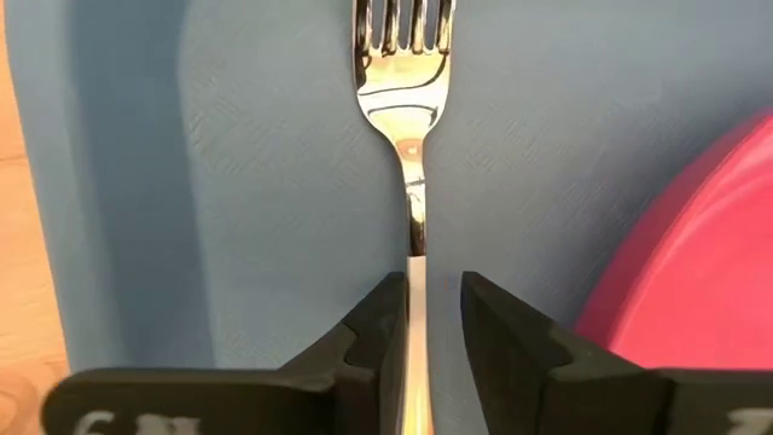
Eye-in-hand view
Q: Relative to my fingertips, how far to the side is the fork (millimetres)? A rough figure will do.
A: Left 7 mm.
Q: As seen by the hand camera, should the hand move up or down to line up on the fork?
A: Up.
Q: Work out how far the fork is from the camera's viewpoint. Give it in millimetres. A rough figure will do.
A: 97 mm.
